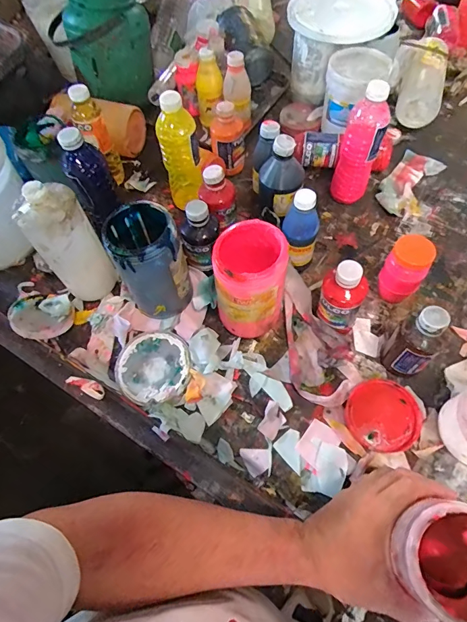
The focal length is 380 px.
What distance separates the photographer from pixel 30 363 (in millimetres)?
617

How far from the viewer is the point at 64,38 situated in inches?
29.08

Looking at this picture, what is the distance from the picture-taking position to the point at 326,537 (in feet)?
1.239

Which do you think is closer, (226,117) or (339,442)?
(339,442)

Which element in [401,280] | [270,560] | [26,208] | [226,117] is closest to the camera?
[270,560]

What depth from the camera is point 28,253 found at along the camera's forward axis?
679 millimetres

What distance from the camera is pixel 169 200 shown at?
741mm

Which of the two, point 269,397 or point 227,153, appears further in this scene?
point 227,153

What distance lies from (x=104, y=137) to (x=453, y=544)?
0.742 meters

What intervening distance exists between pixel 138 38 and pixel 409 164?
56.5 centimetres

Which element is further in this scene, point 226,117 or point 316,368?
point 226,117

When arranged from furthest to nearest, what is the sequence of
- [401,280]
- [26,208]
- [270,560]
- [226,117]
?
[226,117]
[401,280]
[26,208]
[270,560]

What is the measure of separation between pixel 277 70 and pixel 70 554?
0.994 metres

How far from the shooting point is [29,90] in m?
0.779

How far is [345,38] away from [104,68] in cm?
44.5

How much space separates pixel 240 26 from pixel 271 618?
100.0 centimetres

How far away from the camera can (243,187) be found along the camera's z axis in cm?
76.9

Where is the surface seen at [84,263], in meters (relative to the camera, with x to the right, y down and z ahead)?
(-0.228, -0.073, 0.589)

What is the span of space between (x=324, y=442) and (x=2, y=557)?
0.370 metres

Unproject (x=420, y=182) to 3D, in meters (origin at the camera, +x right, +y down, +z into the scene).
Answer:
(0.353, -0.243, 0.726)

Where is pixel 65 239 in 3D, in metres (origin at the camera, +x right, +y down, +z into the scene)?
(-0.224, -0.096, 0.514)

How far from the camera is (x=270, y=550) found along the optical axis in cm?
37.4

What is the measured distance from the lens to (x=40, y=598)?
292mm
